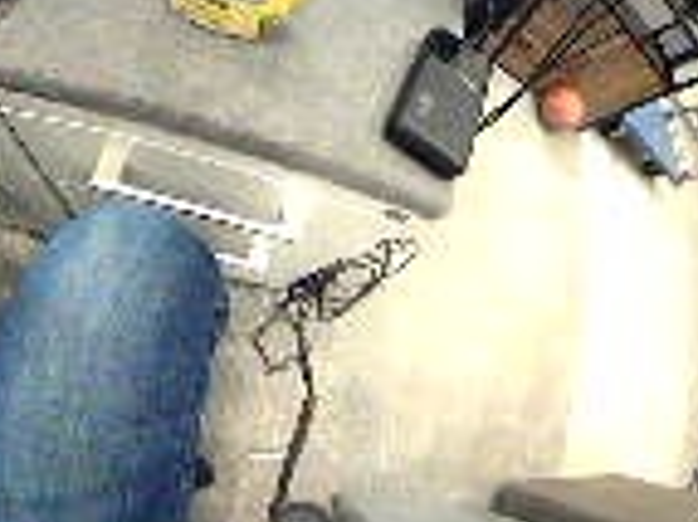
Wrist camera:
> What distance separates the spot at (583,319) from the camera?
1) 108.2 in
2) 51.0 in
2) 51.0 in
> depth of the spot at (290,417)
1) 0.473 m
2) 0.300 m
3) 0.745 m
3) 0.745 m
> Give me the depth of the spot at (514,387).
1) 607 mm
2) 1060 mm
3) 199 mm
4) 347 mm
2) 1060 mm
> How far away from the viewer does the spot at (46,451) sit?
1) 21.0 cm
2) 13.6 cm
2) 13.6 cm
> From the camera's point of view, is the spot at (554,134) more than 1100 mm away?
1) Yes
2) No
1) Yes
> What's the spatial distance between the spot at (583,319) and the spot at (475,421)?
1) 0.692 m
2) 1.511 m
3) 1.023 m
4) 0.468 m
1) 0.692 m
